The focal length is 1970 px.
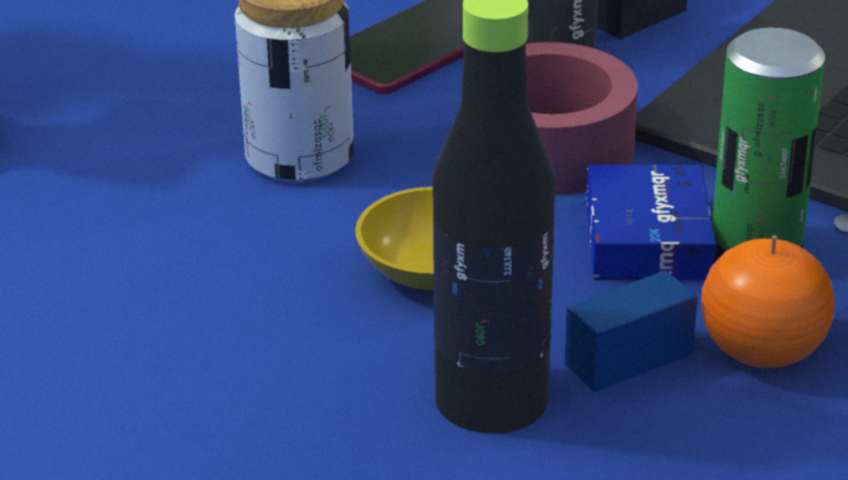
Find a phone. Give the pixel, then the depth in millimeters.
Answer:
(407,46), 1343 millimeters

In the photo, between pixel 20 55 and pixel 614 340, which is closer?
pixel 614 340

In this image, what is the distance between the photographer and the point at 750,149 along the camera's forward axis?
1.083m

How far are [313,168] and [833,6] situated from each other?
411 mm

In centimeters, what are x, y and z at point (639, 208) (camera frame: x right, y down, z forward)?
(12.5, -1.8, 113.8)

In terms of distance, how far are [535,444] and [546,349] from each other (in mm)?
49

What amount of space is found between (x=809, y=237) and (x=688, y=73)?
0.608 ft

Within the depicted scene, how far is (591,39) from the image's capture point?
52.16 inches

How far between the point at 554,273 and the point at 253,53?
0.222 m

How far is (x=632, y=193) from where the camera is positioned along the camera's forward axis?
3.779ft

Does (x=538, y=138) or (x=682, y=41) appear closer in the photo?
(x=538, y=138)

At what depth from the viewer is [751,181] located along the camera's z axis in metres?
1.093

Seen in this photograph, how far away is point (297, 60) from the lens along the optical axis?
1.162 m

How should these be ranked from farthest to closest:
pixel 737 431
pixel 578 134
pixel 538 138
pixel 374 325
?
1. pixel 578 134
2. pixel 374 325
3. pixel 737 431
4. pixel 538 138

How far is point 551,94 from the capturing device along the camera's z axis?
126.5 centimetres

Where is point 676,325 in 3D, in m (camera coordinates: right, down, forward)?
(0.134, 0.045, 1.046)

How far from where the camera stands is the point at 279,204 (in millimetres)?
1195

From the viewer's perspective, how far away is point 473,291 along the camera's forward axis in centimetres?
96.5

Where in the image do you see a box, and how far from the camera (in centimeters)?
[649,222], 112.6 centimeters
